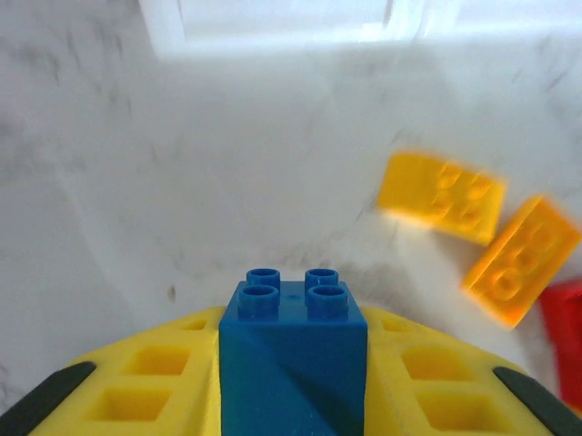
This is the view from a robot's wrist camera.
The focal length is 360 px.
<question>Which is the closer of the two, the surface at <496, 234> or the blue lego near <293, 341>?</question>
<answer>Looks like the blue lego near <293, 341>.</answer>
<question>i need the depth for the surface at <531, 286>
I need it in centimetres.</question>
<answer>Roughly 18.1 centimetres.</answer>
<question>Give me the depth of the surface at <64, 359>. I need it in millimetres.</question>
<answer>It's roughly 173 millimetres from the lens.</answer>
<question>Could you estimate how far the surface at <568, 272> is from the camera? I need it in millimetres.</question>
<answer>I'd say 196 millimetres.</answer>
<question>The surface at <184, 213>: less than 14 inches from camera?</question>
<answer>yes</answer>
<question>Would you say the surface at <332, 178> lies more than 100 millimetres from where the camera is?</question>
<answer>yes</answer>
